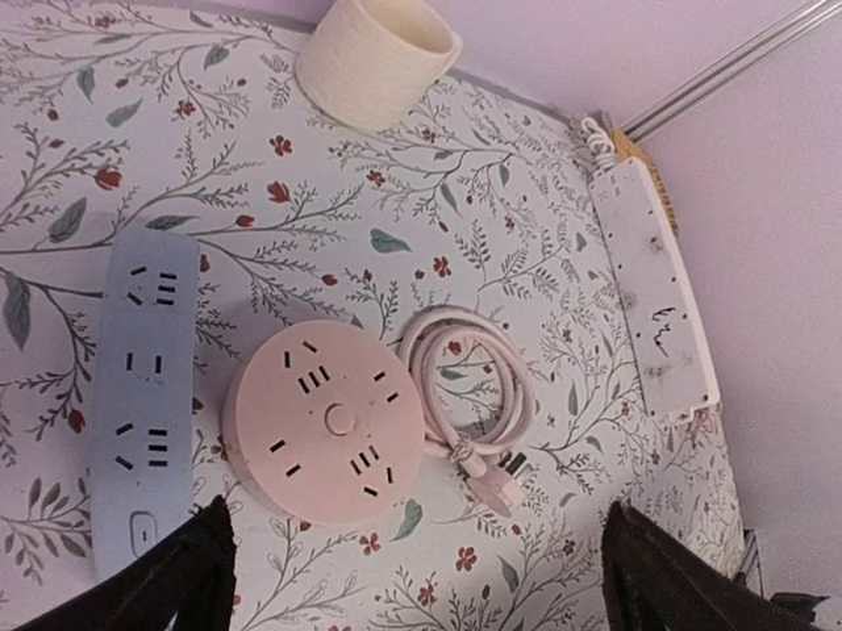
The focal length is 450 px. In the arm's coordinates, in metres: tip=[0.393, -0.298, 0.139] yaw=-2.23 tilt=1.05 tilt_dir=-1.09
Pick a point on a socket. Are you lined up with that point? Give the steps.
Socket: at (322, 417)
Spot straight below the gripper: (258, 518)
Gap right in the image ≈ 0.019 m
Gap up in the image ≈ 0.050 m
Image right, in the arm's axes = (cos(yaw), sin(yaw)) = (cos(-2.23), sin(-2.23)) = (-0.612, -0.790)
Image up, in the arm's axes = (-sin(yaw), cos(yaw)) = (0.790, -0.612)
Move = gap right × image right + gap up × image up = 0.019 × (-0.612, -0.790) + 0.050 × (0.790, -0.612) = (0.028, -0.046) m
Goal = tip + move = (0.393, -0.298) + (0.028, -0.046) = (0.421, -0.344) m
Distance to move = √(0.028² + (-0.046)²) = 0.054 m
Lined up (within 0.02 m)? 0.054 ≥ 0.02, so no
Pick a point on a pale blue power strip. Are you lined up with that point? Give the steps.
Pale blue power strip: at (141, 423)
Spot straight below the gripper: (258, 518)
Gap right in the image ≈ -0.062 m
Gap up in the image ≈ 0.033 m
Image right, in the arm's axes = (cos(yaw), sin(yaw)) = (cos(-2.23), sin(-2.23)) = (-0.612, -0.790)
Image up, in the arm's axes = (-sin(yaw), cos(yaw)) = (0.790, -0.612)
Move = gap right × image right + gap up × image up = -0.062 × (-0.612, -0.790) + 0.033 × (0.790, -0.612) = (0.064, 0.029) m
Goal = tip + move = (0.393, -0.298) + (0.064, 0.029) = (0.457, -0.269) m
Distance to move = √(0.064² + 0.029²) = 0.070 m
Lined up (within 0.02 m)? 0.070 ≥ 0.02, so no
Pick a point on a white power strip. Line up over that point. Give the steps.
White power strip: at (679, 384)
Spot straight below the gripper: (258, 518)
Gap right in the image ≈ 0.380 m
Gap up in the image ≈ 0.114 m
Image right, in the arm's axes = (cos(yaw), sin(yaw)) = (cos(-2.23), sin(-2.23)) = (-0.612, -0.790)
Image up, in the arm's axes = (-sin(yaw), cos(yaw)) = (0.790, -0.612)
Move = gap right × image right + gap up × image up = 0.380 × (-0.612, -0.790) + 0.114 × (0.790, -0.612) = (-0.142, -0.370) m
Goal = tip + move = (0.393, -0.298) + (-0.142, -0.370) = (0.251, -0.668) m
Distance to move = √((-0.142)² + (-0.370)²) = 0.396 m
Already lined up (within 0.02 m)? 0.396 ≥ 0.02, so no
